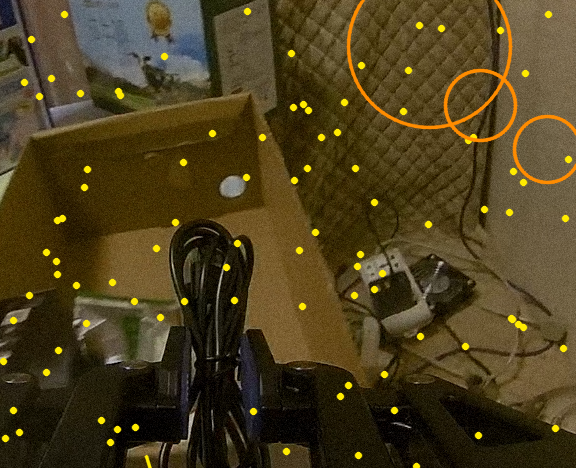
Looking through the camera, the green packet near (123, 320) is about 38.3 centimetres away.
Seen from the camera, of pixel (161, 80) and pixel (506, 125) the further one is pixel (506, 125).
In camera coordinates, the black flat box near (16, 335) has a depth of 27.9 centimetres.
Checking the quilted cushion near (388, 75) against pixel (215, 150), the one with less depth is pixel (215, 150).
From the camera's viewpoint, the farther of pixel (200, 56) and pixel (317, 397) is pixel (200, 56).
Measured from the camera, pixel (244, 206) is 53.3 centimetres away.
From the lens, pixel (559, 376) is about 72.2 centimetres away.
